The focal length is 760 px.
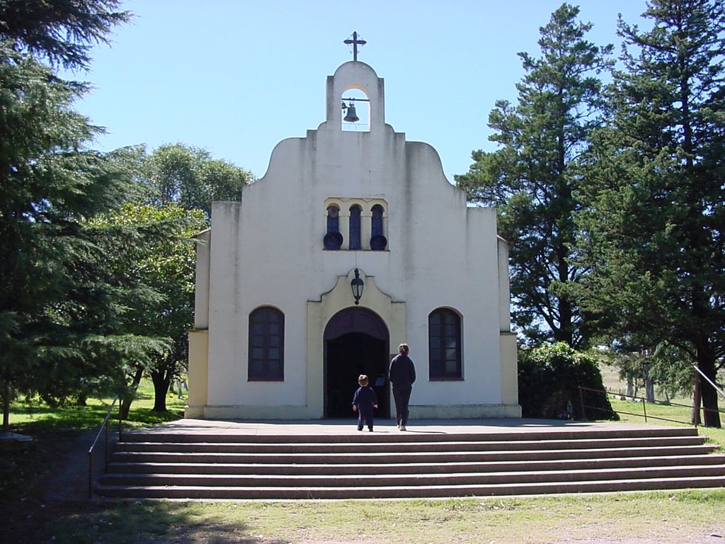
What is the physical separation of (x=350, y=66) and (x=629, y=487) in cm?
1333

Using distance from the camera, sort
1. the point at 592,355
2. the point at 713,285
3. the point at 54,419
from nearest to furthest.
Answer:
1. the point at 54,419
2. the point at 713,285
3. the point at 592,355

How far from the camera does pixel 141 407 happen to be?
110ft

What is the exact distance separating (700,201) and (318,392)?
48.7 ft

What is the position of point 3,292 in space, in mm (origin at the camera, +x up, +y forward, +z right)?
(-290, 10609, -4987)

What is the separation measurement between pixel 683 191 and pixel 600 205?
8.98 feet

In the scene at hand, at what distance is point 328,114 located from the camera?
21000mm

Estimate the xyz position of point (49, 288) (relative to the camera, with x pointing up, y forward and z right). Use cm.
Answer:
(-24, 1080, -443)

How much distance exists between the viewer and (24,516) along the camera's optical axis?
432 inches

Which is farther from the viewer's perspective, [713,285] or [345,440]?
[713,285]

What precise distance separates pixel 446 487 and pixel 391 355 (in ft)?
24.4

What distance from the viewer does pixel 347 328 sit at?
20.2 metres

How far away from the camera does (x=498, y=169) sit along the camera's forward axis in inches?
1352

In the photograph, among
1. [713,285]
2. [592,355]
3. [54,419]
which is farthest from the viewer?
[592,355]

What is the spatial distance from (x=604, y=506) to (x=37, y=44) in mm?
14290

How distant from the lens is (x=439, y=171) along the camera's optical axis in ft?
69.7

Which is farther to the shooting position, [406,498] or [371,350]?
[371,350]

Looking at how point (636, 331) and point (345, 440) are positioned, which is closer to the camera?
point (345, 440)

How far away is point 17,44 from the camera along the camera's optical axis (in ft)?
50.9

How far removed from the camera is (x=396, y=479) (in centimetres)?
1303

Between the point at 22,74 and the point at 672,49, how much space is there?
24.5 m

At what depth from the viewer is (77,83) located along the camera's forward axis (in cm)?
1595

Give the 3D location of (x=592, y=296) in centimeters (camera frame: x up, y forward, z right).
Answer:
(-86, 2700, 814)
